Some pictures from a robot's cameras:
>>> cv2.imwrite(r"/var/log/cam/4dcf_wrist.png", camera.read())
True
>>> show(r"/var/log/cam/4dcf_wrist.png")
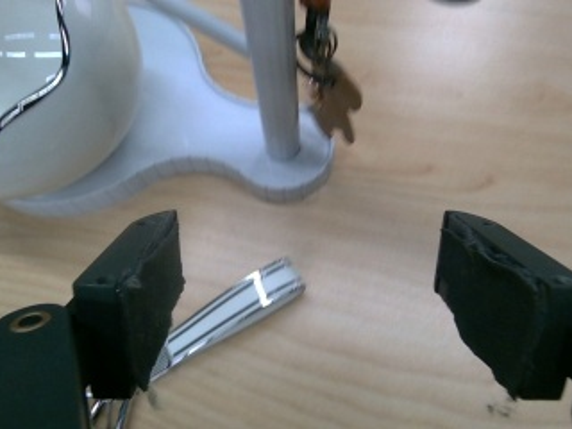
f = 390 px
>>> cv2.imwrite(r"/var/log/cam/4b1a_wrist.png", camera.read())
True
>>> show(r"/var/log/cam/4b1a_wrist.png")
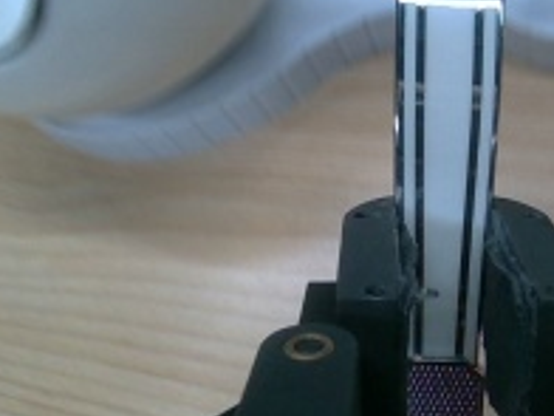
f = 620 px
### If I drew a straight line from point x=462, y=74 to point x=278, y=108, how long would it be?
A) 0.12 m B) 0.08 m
A) 0.12 m

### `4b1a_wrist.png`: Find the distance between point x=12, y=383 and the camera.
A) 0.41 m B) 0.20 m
B) 0.20 m

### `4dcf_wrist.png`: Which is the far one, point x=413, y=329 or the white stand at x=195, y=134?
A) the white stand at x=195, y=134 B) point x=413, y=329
A) the white stand at x=195, y=134

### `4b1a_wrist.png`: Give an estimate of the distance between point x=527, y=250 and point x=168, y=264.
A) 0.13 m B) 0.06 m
A) 0.13 m

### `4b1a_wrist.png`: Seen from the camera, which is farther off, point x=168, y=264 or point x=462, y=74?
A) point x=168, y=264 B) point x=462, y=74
A) point x=168, y=264

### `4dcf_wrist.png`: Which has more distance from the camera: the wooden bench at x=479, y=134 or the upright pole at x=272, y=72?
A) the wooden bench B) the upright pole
A) the wooden bench

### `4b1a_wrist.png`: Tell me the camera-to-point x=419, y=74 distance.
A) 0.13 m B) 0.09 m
B) 0.09 m

